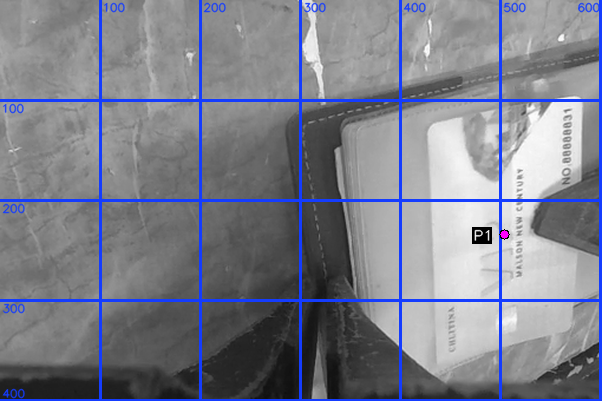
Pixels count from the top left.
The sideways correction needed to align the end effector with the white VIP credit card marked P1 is 0.059 meters to the right.
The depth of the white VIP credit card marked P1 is 0.166 meters.
